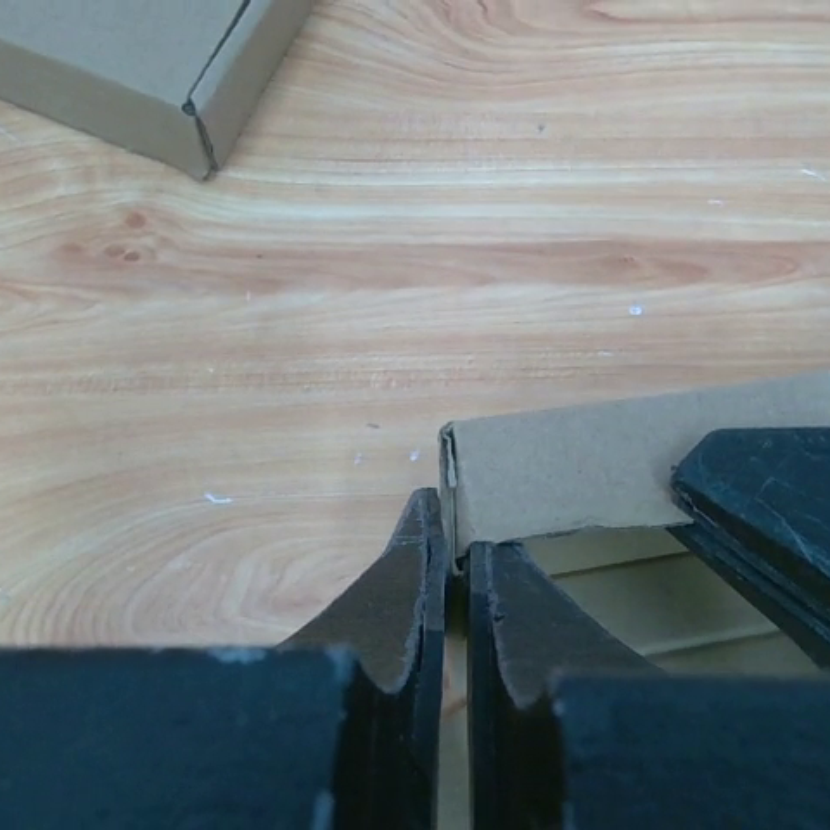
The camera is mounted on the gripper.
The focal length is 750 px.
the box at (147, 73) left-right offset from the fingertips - left by 82 millimeters
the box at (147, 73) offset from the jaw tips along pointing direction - 112 millimeters
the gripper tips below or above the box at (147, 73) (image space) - below
